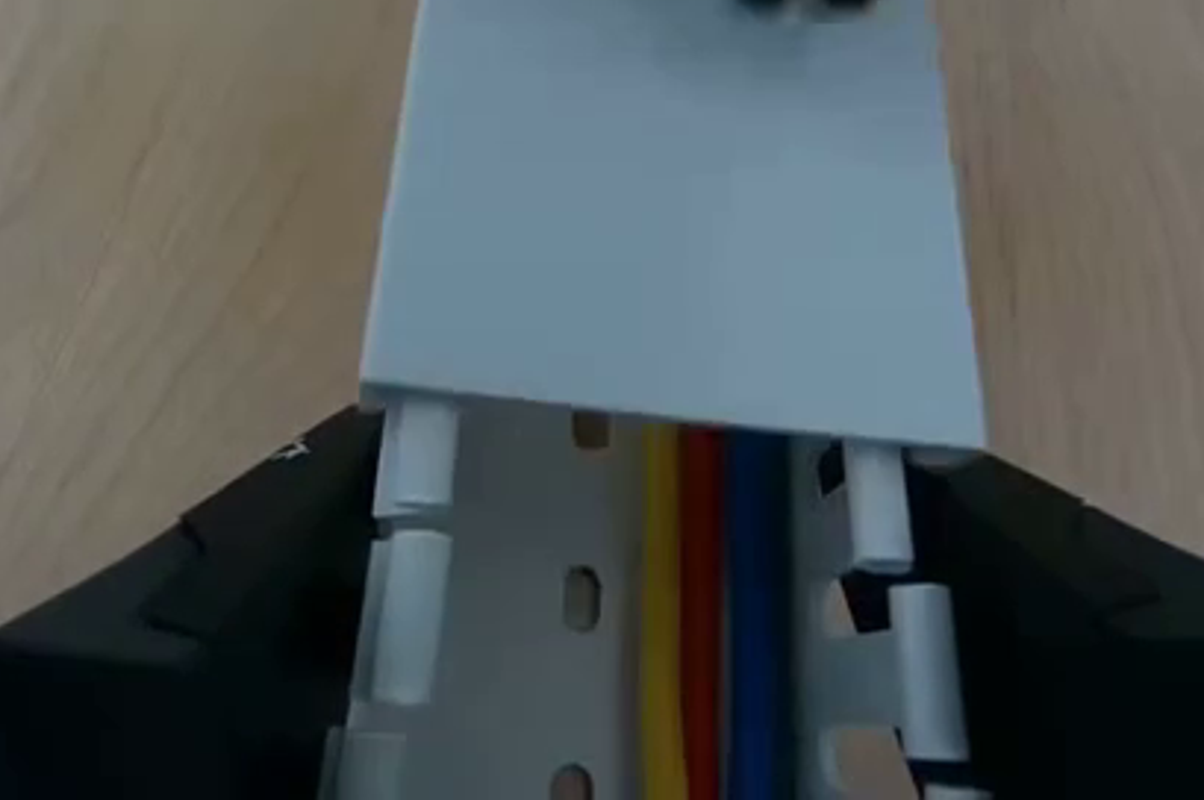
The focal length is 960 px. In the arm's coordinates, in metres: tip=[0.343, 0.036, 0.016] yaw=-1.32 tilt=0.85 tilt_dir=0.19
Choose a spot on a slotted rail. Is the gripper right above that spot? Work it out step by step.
Slotted rail: pixel (590, 625)
Going straight down, the gripper lands at: (595, 445)
Offset right in the image ≈ 0.001 m
Offset up in the image ≈ -0.017 m
Image right, in the arm's axes = (cos(yaw), sin(yaw)) = (cos(-1.32), sin(-1.32)) = (0.248, -0.969)
Image up, in the arm's axes = (-sin(yaw), cos(yaw)) = (0.969, 0.248)
Move = offset right * image right + offset up * image up = 0.001 * (0.248, -0.969) + (-0.017) * (0.969, 0.248) = (-0.016, -0.005) m
New position = tip + move = (0.343, 0.036) + (-0.016, -0.005) = (0.327, 0.031) m
Length of the move = sqrt((-0.016)^2 + (-0.005)^2) = 0.017 m
Lined up (within 0.02 m)? 0.017 < 0.02, so yes
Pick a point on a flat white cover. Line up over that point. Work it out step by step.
Flat white cover: pixel (678, 183)
Going straight down, the gripper lands at: (595, 445)
Offset right in the image ≈ 0.002 m
Offset up in the image ≈ 0.011 m
Image right, in the arm's axes = (cos(yaw), sin(yaw)) = (cos(-1.32), sin(-1.32)) = (0.248, -0.969)
Image up, in the arm's axes = (-sin(yaw), cos(yaw)) = (0.969, 0.248)
Move = offset right * image right + offset up * image up = 0.002 * (0.248, -0.969) + 0.011 * (0.969, 0.248) = (0.011, 0.001) m
New position = tip + move = (0.343, 0.036) + (0.011, 0.001) = (0.354, 0.037) m
Length of the move = sqrt(0.011^2 + 0.001^2) = 0.011 m
Already lined up (within 0.02 m)? 0.011 < 0.02, so yes
